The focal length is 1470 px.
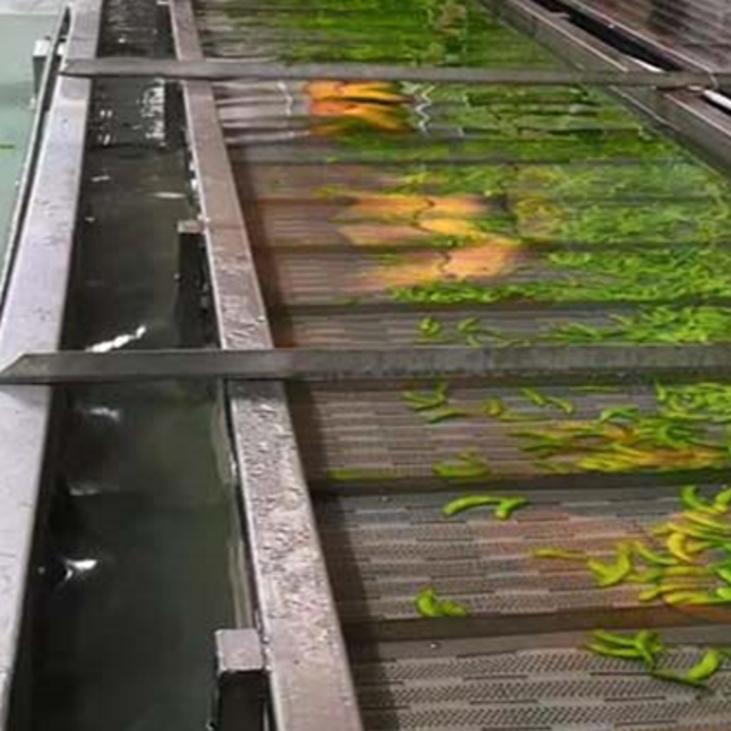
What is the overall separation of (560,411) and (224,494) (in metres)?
0.63

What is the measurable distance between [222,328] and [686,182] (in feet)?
5.64

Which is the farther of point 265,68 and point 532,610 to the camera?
point 265,68

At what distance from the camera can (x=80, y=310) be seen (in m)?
3.52

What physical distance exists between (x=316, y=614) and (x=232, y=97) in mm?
3040

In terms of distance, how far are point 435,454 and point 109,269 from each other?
65.5 inches

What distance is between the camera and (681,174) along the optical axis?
392cm

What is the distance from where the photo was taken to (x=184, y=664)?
222cm

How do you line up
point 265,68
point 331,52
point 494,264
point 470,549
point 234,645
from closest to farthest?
point 234,645
point 470,549
point 494,264
point 265,68
point 331,52

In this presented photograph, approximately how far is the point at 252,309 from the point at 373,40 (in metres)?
2.92

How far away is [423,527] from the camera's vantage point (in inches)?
84.6

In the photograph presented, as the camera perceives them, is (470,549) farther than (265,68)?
No

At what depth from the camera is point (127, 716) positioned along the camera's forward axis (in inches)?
82.9

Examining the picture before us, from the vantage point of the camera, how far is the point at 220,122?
13.6ft

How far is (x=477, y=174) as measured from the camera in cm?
389

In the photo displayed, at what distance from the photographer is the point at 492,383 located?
2599mm

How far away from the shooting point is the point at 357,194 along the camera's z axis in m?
3.67

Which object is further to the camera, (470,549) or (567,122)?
(567,122)

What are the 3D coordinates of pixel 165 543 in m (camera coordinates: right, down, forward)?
(-0.33, 0.29, 2.54)

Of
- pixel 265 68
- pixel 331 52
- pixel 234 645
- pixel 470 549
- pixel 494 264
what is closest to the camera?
pixel 234 645

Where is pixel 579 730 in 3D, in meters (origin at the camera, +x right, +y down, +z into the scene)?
(0.25, 0.42, 1.74)

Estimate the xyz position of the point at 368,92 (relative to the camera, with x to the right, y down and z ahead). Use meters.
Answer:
(0.01, -0.89, 4.75)

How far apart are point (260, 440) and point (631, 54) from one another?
3.52m
